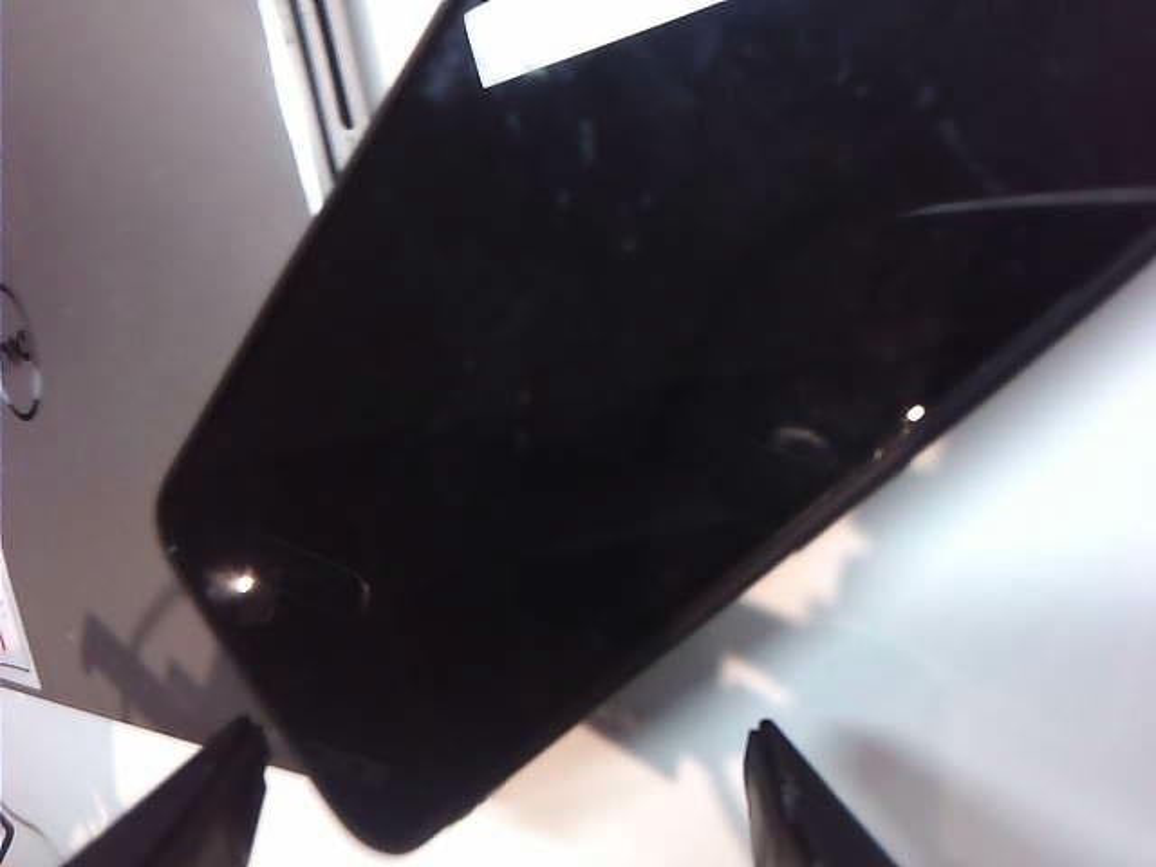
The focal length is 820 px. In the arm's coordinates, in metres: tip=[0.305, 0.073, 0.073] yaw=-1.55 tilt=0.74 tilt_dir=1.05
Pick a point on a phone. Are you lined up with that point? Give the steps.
Phone: at (687, 362)
Where the gripper would land, going straight down: (618, 684)
Offset right in the image ≈ 0.009 m
Offset up in the image ≈ 0.045 m
Image right, in the arm's axes = (cos(yaw), sin(yaw)) = (cos(-1.55), sin(-1.55)) = (0.021, -1.000)
Image up, in the arm's axes = (-sin(yaw), cos(yaw)) = (1.000, 0.021)
Move = offset right × image right + offset up × image up = 0.009 × (0.021, -1.000) + 0.045 × (1.000, 0.021) = (0.045, -0.008) m
Target = tip + move = (0.305, 0.073) + (0.045, -0.008) = (0.350, 0.065) m
Distance to move = √(0.045² + (-0.008)²) = 0.046 m
Lined up (within 0.02 m)? 0.046 ≥ 0.02, so no
